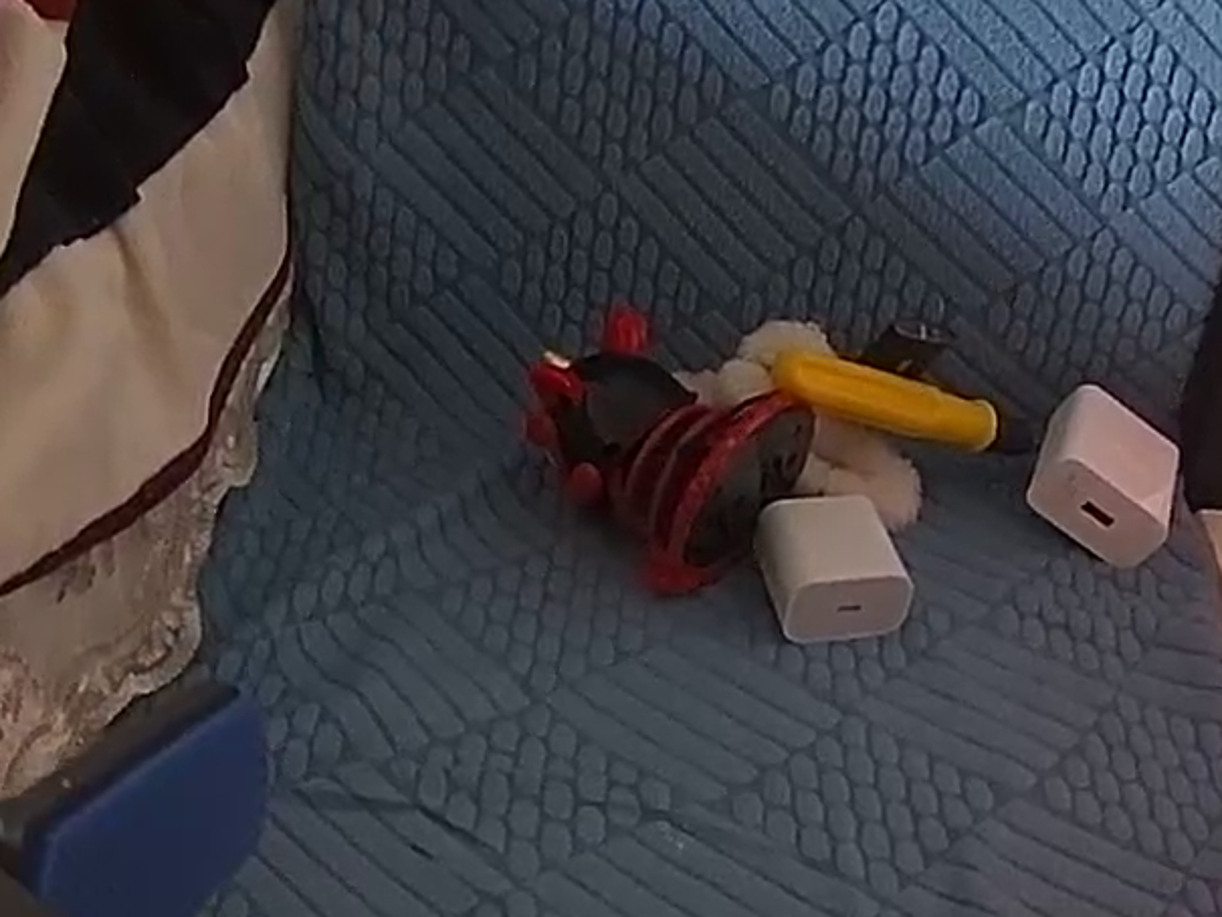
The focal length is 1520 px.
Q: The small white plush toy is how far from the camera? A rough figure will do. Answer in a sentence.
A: That's 563 mm.
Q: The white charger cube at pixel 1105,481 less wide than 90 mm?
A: Yes.
